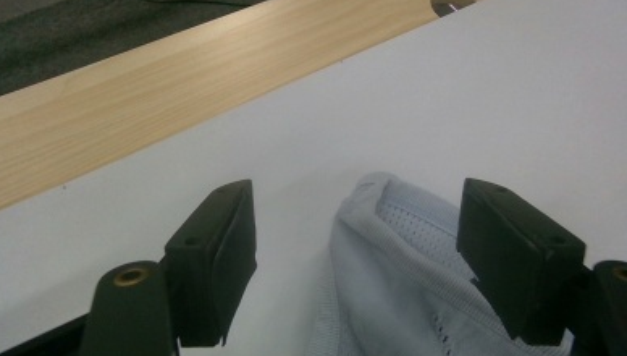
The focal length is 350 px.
Operator: i need the depth for the point at 285,39
Measure in cm. Roughly is fine.
Robot: about 30 centimetres
Operator: Depth comparison between the garment at 401,262 and the point at 302,38: which is farther?
Robot: the point at 302,38
Operator: camera distance: the point at 10,185 less than the point at 416,274? (Y/N)
Robot: N
Operator: Not the pixel distance, the real one: how far is the garment at 401,262 from the point at 302,38? Measure in cm. Roughly is fine.
Robot: about 21 centimetres
